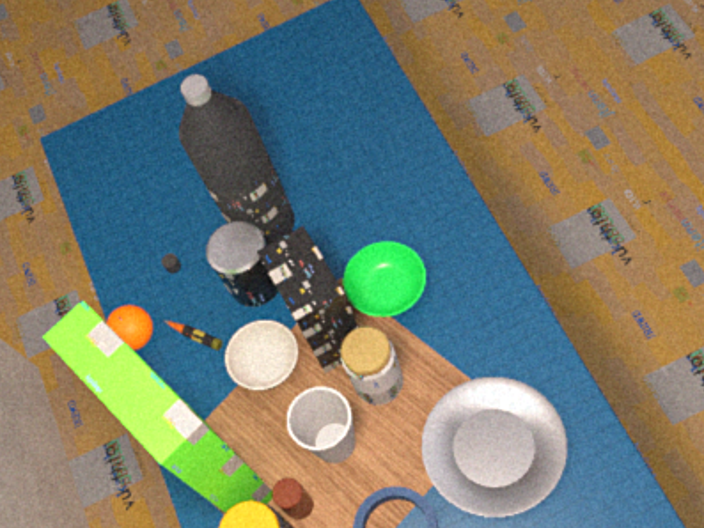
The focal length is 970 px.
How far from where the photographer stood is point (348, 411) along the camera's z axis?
1.092m

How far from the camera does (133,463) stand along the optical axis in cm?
189.3

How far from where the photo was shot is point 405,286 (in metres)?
1.258

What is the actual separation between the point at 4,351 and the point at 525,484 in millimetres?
1156

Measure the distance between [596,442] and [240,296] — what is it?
480mm

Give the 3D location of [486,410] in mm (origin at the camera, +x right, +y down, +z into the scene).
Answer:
(163, 177, 1167)

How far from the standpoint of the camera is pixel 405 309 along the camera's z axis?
1.216 meters

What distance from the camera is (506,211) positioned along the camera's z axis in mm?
2004

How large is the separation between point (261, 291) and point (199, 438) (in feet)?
1.170

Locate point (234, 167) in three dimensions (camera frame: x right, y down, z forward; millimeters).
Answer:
(-137, -113, 1142)

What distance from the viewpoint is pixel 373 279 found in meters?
1.271

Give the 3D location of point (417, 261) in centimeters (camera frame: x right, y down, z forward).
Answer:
(8.4, -0.3, 124.6)

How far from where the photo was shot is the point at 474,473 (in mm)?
1135

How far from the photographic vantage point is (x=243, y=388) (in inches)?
48.66

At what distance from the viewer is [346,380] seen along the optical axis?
1.218 m
